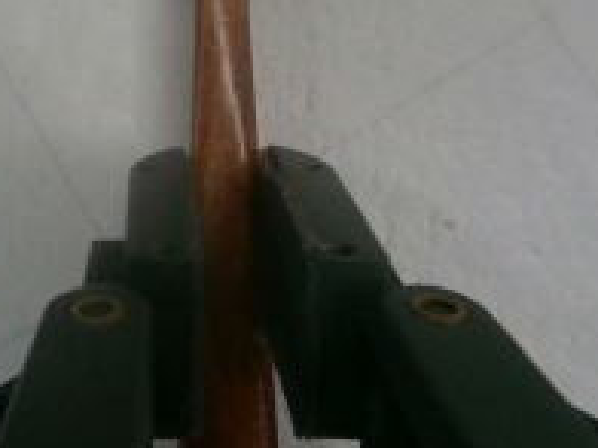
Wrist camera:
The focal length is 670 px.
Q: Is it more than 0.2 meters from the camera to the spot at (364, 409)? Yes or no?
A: no
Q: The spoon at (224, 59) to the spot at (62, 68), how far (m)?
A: ~0.041 meters
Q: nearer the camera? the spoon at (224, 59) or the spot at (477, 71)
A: the spoon at (224, 59)
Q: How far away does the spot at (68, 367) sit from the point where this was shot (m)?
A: ~0.061 meters
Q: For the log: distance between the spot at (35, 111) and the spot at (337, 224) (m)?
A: ~0.067 meters
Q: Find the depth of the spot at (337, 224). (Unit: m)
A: ~0.082 meters
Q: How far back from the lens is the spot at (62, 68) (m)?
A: ~0.118 meters
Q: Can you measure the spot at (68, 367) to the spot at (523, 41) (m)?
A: ~0.106 meters
